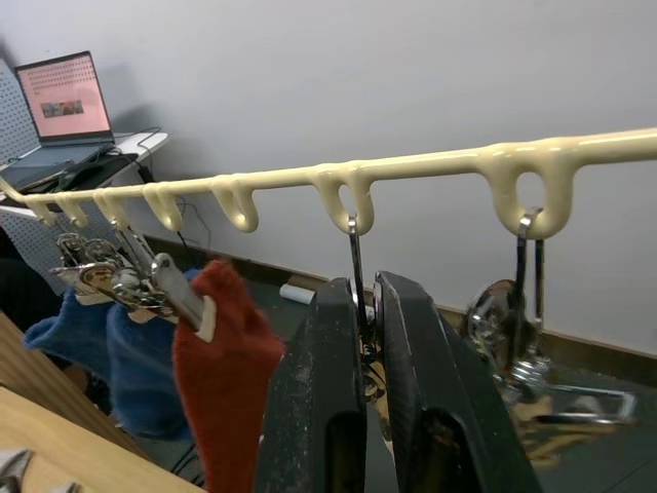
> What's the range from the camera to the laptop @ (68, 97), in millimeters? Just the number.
1044
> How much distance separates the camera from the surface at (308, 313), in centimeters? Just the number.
8.4
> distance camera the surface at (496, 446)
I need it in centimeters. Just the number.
5.9
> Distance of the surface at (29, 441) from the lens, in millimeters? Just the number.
375
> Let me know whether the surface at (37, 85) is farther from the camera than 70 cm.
Yes.
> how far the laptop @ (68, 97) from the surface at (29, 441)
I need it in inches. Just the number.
38.2
